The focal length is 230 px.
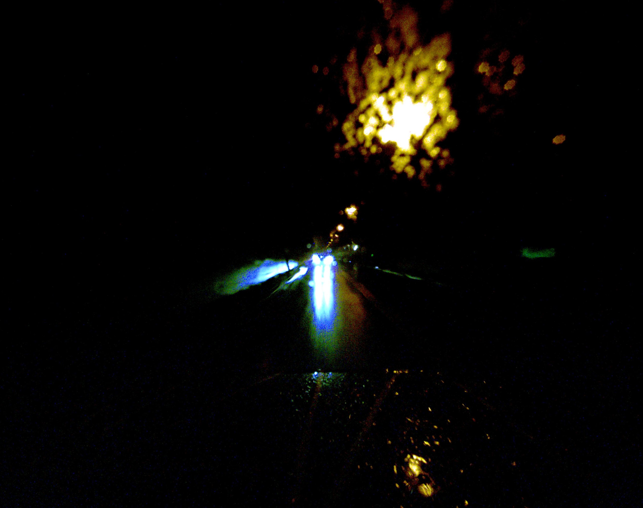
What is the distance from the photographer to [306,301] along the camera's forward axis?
8278mm

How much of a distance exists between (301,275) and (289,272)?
239 centimetres

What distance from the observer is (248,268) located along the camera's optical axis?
10.7 meters

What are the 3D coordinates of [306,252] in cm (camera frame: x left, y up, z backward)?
(333, 79, -4555)

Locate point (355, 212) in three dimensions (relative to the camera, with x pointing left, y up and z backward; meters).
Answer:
(-2.43, 3.28, -16.81)

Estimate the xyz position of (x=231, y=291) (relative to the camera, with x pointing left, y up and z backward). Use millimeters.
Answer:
(3346, -1269, -8279)

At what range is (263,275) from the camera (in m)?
12.8

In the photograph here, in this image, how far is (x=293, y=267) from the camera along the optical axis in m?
24.4

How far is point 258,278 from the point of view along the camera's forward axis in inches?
466

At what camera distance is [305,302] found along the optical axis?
8104 mm

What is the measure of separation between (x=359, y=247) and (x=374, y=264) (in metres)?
13.0

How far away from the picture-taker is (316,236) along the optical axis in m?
42.9

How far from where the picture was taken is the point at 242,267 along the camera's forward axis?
31.9 ft

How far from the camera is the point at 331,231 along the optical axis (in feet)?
109
